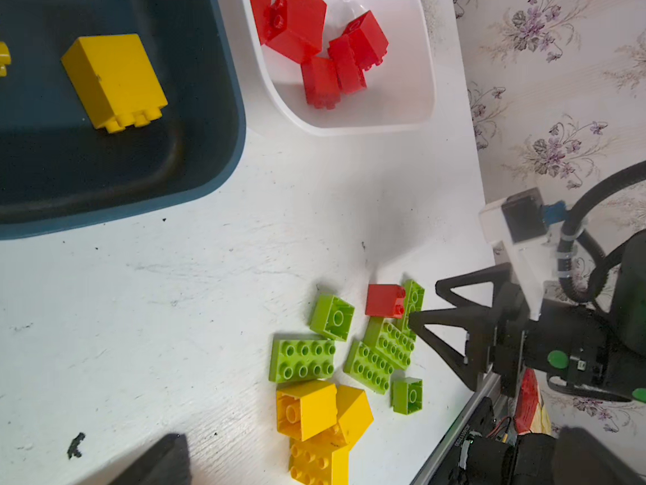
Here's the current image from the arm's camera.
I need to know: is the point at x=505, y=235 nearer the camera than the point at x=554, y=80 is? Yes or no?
yes
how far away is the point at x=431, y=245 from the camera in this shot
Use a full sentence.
As far as I can tell, the point at x=431, y=245 is 0.504 m from the camera.
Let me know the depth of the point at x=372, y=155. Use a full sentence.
Seen from the camera, the point at x=372, y=155 lies at a depth of 0.428 m.
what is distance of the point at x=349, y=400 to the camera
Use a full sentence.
From where the picture was taken, the point at x=349, y=400 is about 0.344 m away.
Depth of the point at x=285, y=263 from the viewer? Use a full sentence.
The point at x=285, y=263 sits 0.338 m from the camera.
